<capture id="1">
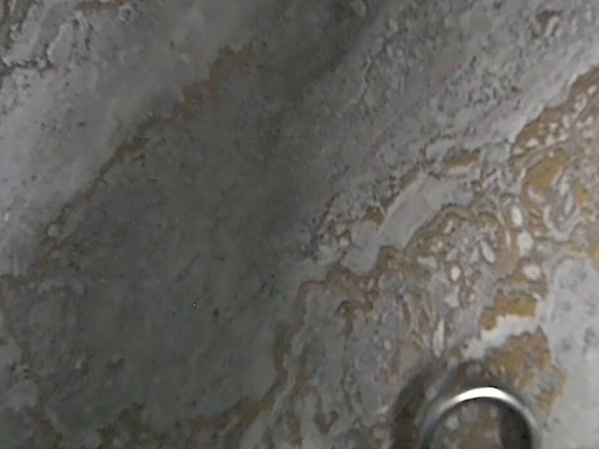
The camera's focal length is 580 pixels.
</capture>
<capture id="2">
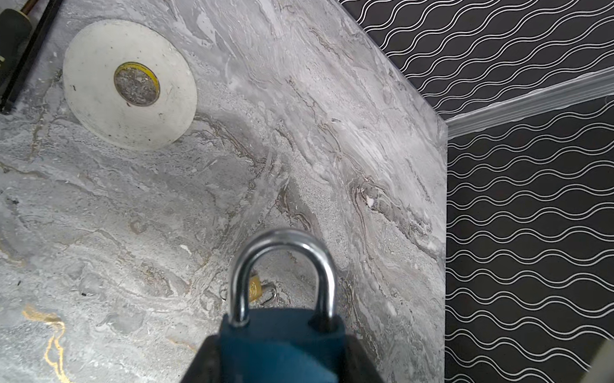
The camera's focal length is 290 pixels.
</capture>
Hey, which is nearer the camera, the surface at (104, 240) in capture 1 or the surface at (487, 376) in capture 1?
The surface at (487, 376) in capture 1
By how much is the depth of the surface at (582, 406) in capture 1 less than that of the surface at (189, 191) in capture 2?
21.1 cm
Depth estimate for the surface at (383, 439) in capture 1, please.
10.1 cm
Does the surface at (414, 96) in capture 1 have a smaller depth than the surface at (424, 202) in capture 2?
Yes
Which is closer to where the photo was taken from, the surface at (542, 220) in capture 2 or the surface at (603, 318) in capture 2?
The surface at (603, 318) in capture 2
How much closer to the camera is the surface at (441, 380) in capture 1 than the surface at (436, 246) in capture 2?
56.6 cm
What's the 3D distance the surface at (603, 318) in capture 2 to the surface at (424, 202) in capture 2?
31.9 cm
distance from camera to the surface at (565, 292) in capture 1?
9.1 cm
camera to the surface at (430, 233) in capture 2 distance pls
65.6 cm
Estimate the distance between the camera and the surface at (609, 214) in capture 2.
56.4 cm
